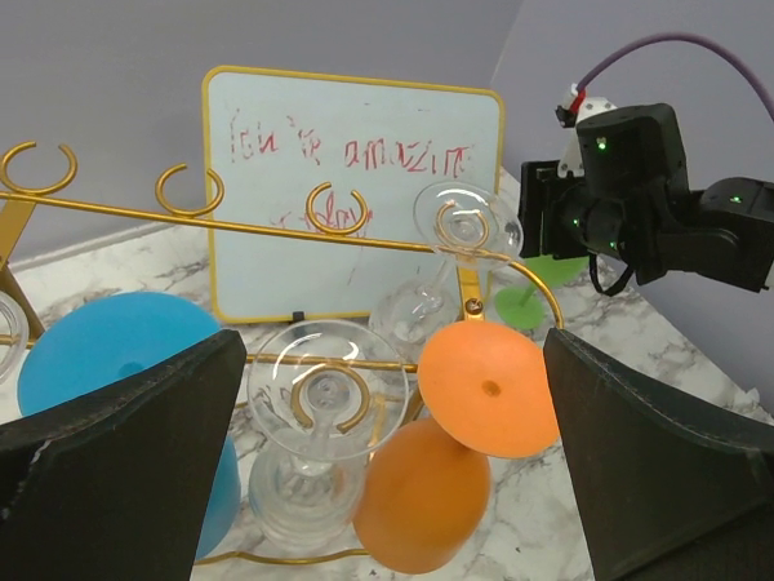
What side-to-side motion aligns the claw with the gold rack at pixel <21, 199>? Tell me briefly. 7.3 in left to line up with the gold rack at pixel <21, 199>.
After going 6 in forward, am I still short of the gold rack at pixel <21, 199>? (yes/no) no
